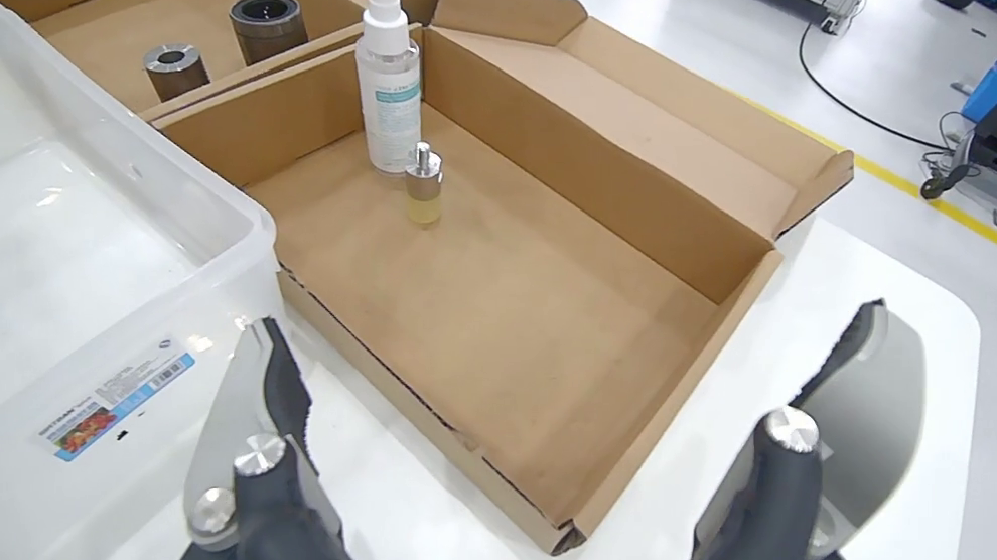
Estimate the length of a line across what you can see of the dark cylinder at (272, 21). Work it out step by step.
Actual span ≈ 5.0 cm
Edge pixels: (236, 34), (300, 12)
Apparent span = √((300 − 236)² + (34 − 12)²) = 68 px
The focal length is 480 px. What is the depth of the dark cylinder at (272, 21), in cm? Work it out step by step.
Distance = focal length × actual span ÷ apparent span = 480 × 5.0 ÷ 68 = 35.3 cm
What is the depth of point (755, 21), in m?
2.25
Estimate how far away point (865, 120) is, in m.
1.83
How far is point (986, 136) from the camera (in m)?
1.49
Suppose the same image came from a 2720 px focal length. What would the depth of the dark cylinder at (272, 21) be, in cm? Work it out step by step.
Distance = focal length × actual span ÷ apparent span = 2720 × 5.0 ÷ 68 = 200.0 cm
